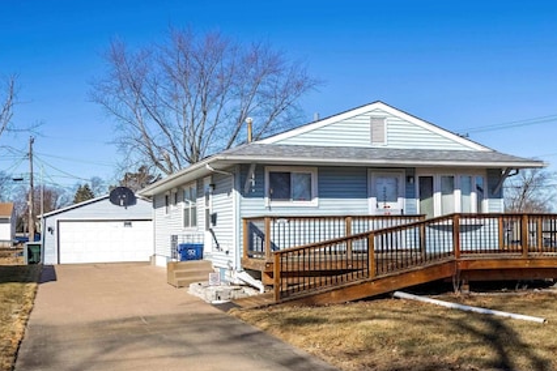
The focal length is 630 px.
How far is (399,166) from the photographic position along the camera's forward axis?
49.9ft

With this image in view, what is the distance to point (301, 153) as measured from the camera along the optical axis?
1448 centimetres

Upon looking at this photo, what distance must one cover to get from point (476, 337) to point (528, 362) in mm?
1266

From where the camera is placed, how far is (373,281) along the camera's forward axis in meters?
11.6

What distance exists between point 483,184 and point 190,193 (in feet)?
28.9

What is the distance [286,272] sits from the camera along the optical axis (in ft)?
41.1

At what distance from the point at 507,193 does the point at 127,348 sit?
6503 centimetres

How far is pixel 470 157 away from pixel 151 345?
33.1ft

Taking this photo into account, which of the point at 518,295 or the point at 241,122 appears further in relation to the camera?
the point at 241,122

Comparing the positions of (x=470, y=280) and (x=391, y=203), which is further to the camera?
(x=391, y=203)

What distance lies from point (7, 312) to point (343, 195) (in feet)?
25.4

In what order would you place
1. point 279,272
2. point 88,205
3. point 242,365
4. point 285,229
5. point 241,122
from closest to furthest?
point 242,365
point 279,272
point 285,229
point 88,205
point 241,122

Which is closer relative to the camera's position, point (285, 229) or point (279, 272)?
point (279, 272)

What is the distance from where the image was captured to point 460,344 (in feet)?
24.5

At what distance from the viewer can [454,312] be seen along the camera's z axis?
9945 mm

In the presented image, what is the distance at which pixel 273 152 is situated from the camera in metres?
14.4

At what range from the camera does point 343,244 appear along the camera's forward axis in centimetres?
1418

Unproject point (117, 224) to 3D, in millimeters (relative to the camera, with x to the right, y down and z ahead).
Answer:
(-7522, 1814, 29458)

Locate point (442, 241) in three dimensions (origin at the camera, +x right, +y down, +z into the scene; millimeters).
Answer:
(3935, 1332, 14807)

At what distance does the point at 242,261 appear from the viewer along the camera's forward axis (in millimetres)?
13921

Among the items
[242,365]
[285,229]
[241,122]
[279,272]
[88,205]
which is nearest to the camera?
[242,365]

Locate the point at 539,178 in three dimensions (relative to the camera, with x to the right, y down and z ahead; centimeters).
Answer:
(2840, -79, 6717)

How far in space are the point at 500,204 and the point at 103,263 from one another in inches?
736
